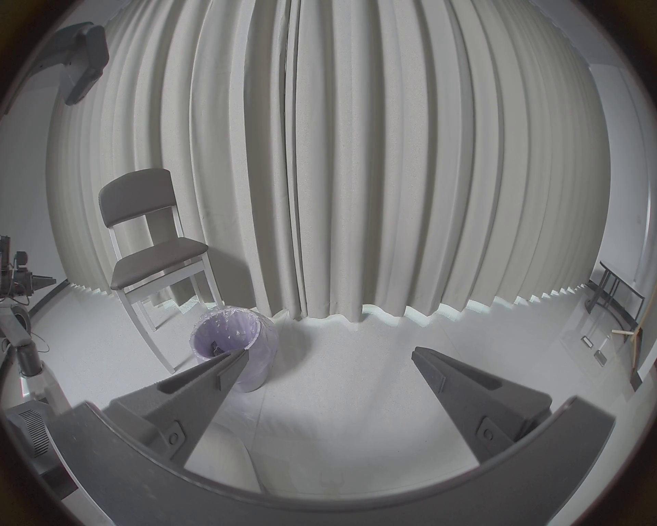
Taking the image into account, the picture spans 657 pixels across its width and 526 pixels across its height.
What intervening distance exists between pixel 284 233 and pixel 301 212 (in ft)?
0.346

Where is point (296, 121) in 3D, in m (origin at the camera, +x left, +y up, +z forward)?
(0.105, 0.474, 0.488)

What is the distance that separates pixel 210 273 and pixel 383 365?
2.574ft

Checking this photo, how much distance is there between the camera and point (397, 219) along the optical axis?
27.04 inches

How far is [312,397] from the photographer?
20.26 inches

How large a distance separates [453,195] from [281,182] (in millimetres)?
662

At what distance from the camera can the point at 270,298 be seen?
83.2 centimetres

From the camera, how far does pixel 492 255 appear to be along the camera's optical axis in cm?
68.7

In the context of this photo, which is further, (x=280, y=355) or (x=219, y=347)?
(x=280, y=355)

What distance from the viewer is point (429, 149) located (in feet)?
1.698

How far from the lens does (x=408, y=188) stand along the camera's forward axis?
2.012 ft

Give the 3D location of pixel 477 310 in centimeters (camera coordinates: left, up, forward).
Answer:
(-90.7, -28.3, 86.6)

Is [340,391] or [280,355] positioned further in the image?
[280,355]

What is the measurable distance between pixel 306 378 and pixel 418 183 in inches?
32.62

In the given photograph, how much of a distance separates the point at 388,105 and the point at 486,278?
3.085ft

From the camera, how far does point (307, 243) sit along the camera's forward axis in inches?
27.17

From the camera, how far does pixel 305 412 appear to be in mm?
464

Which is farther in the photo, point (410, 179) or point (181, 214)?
point (181, 214)

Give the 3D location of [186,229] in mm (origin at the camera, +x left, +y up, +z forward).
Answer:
(713, 172, 740)

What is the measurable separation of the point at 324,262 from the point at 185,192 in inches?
28.63

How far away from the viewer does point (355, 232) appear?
0.656 meters
